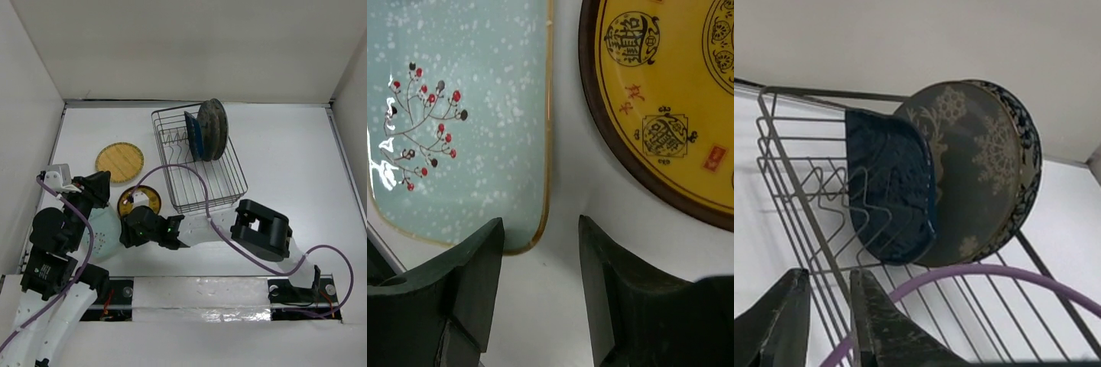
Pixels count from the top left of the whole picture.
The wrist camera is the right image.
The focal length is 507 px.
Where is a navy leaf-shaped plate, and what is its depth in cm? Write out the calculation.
Pixel: (889, 183)
Edges: (888, 115), (894, 263)
Size in pixels = sqrt((894 - 888)**2 + (263 - 115)**2) = 148 px
Real size ~ 16.4 cm
Depth = focal length * real size / size in pixels = 507 * 16.4 / 148 = 56.2 cm
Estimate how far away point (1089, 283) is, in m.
0.75
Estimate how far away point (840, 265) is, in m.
0.58
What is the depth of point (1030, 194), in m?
0.50
